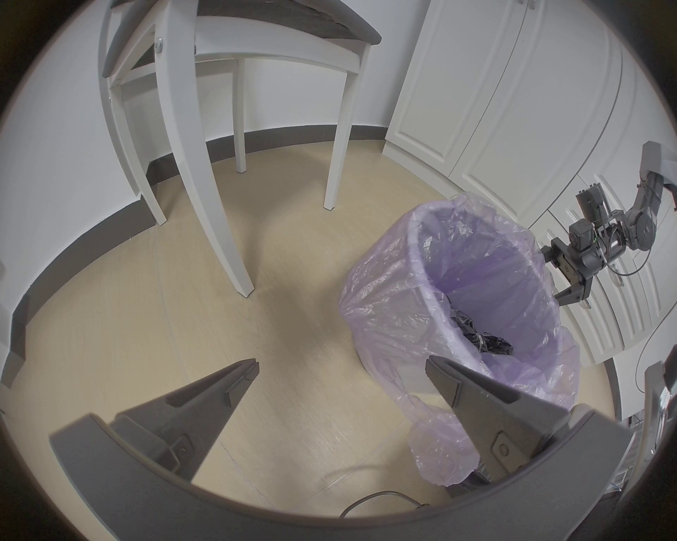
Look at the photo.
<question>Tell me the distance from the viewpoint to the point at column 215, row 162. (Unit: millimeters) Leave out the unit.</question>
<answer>586</answer>
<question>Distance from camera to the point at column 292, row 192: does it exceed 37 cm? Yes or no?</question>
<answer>Yes.</answer>
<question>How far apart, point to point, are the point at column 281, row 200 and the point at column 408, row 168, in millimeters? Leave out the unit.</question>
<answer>693</answer>
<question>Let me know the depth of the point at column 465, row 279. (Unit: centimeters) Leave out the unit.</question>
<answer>25</answer>
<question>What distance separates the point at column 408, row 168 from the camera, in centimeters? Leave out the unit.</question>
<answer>82</answer>
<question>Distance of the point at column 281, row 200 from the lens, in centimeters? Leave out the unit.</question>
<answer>51</answer>
